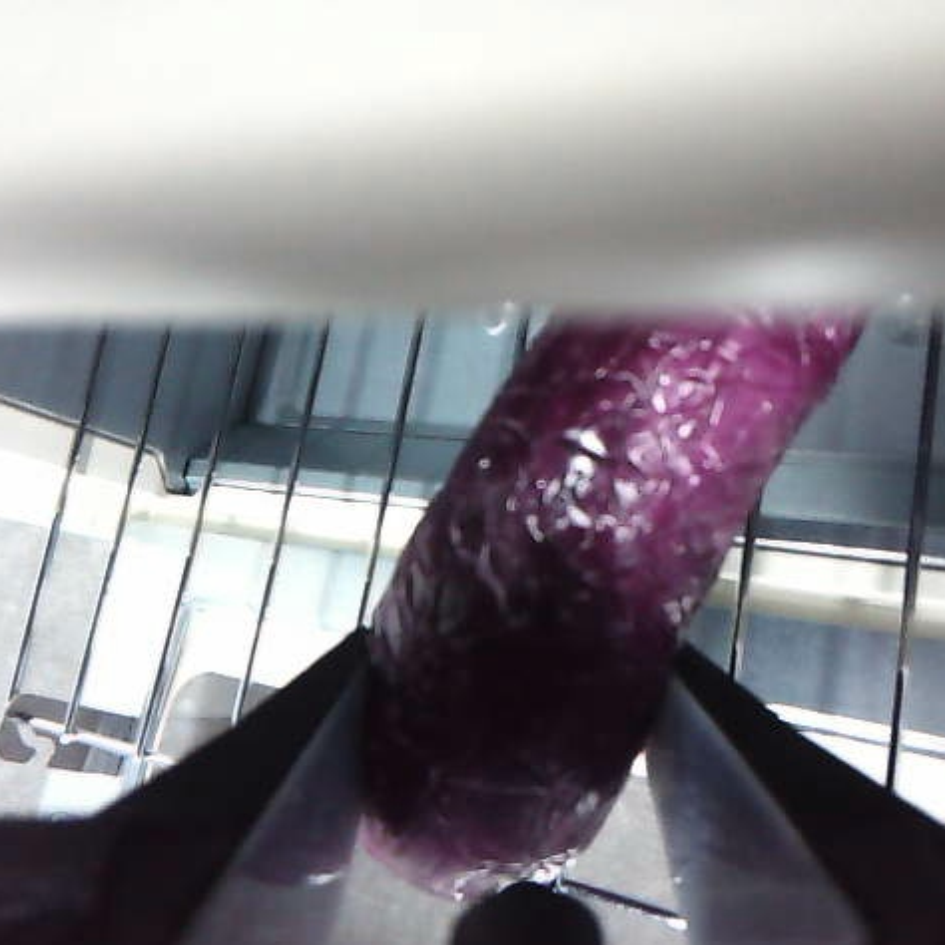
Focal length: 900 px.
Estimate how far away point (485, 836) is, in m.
0.110
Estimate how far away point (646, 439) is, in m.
0.100
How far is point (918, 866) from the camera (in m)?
0.064
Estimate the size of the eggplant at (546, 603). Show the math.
Actual span: about 7.9 cm
Edge pixels: (403, 876), (698, 315)
Span in pixels = sqrt((698 - 403)^2 + (876 - 315)^2) = 634 px
